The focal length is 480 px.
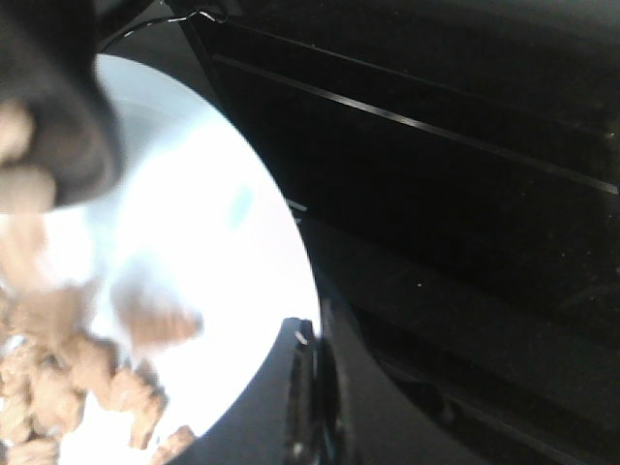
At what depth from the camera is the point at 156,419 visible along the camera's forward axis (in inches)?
5.87

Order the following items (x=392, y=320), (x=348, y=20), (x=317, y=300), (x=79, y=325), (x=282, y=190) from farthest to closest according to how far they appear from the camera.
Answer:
(x=348, y=20) > (x=282, y=190) > (x=392, y=320) > (x=79, y=325) > (x=317, y=300)

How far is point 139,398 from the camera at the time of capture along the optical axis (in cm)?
15.1

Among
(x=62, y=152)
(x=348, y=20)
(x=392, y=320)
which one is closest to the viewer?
(x=62, y=152)

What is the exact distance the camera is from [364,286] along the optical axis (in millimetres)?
196

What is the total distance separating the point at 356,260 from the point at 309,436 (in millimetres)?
132

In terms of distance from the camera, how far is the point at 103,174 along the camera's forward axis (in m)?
0.151

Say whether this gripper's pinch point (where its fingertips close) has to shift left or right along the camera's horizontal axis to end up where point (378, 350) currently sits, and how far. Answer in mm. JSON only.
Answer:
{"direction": "right", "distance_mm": 25}

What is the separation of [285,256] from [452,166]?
0.374ft

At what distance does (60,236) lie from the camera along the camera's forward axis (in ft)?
0.542

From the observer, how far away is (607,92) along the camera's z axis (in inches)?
8.07

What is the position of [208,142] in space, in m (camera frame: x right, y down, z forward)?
(-0.028, -0.023, 0.137)

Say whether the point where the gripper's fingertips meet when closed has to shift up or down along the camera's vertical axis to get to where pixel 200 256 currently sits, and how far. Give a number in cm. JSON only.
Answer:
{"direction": "up", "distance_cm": 2.1}

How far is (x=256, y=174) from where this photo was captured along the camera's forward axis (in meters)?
0.131

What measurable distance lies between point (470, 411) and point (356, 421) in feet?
0.396

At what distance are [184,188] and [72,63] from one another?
0.208ft

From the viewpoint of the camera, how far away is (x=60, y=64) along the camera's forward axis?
0.086 meters

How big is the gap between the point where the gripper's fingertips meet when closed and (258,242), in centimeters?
3.5

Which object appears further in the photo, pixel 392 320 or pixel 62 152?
pixel 392 320

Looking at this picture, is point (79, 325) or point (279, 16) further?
point (279, 16)

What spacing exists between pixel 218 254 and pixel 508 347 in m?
0.112

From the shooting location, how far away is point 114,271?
164mm

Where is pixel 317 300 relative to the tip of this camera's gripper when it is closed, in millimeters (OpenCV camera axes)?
(-1, -13, -2)

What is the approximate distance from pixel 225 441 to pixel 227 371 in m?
0.078

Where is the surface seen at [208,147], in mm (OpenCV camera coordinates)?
(-28, -21, 138)

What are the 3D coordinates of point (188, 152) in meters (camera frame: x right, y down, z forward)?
(-0.035, -0.020, 0.142)

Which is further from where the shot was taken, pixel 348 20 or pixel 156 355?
pixel 348 20
